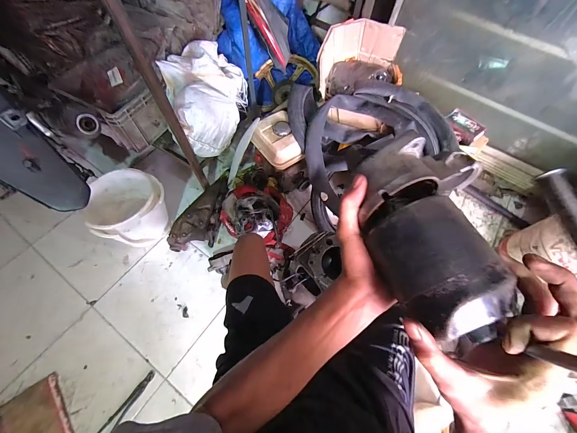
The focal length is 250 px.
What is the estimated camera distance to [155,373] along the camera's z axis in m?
0.84

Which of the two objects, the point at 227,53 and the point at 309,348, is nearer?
the point at 309,348

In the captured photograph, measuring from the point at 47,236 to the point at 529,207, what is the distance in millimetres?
2095

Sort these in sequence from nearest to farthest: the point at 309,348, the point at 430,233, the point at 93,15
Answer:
the point at 430,233 → the point at 309,348 → the point at 93,15

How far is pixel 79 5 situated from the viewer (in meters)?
0.90

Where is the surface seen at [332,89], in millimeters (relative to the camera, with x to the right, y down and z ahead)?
(183, -530, 1037)

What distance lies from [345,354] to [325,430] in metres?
0.16

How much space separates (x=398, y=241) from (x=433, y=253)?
2.7 centimetres

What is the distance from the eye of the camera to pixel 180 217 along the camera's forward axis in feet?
3.32

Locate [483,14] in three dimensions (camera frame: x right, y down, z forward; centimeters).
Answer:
(68.7, -71.2, 87.2)

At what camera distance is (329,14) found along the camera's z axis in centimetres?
150.6

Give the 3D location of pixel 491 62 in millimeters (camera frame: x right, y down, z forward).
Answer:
(864, -656, 1054)

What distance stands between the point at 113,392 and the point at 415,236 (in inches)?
42.36

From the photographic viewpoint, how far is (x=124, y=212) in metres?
0.96

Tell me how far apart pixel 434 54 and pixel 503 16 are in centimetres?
21.6

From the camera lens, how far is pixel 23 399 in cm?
77.5

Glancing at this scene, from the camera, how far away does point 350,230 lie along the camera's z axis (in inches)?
9.89

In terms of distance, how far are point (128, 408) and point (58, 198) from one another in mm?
689

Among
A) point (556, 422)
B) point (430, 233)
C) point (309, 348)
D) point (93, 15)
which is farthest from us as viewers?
point (93, 15)

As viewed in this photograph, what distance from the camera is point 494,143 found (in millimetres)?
1132

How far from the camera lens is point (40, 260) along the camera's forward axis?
38.65 inches

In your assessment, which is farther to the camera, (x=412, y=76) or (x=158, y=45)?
(x=412, y=76)

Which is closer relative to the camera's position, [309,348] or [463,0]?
[309,348]
